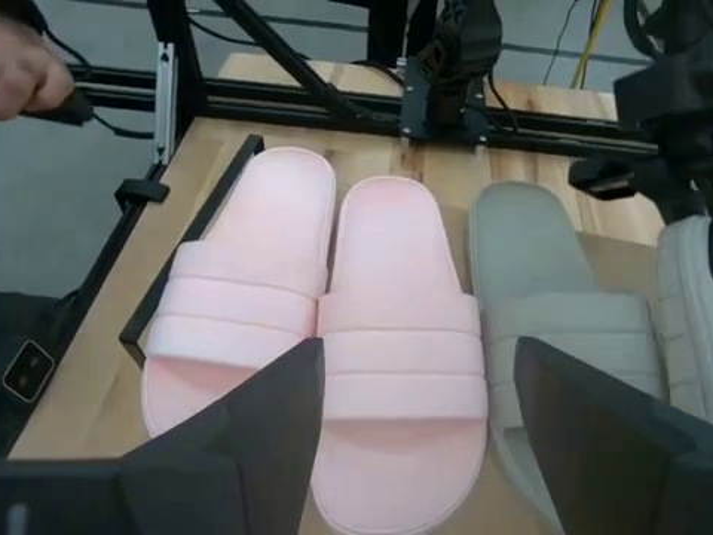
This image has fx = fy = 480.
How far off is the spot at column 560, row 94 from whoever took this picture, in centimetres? Roughly 76.5 centimetres.
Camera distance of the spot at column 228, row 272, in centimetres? Depth: 27.5 centimetres.
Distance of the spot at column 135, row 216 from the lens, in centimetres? The depth is 59.1 centimetres.
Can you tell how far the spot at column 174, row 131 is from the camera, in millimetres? Roughly 666 millimetres from the viewpoint.
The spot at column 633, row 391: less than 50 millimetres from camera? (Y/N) N
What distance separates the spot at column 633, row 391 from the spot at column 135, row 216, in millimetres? About 607 millimetres apart.
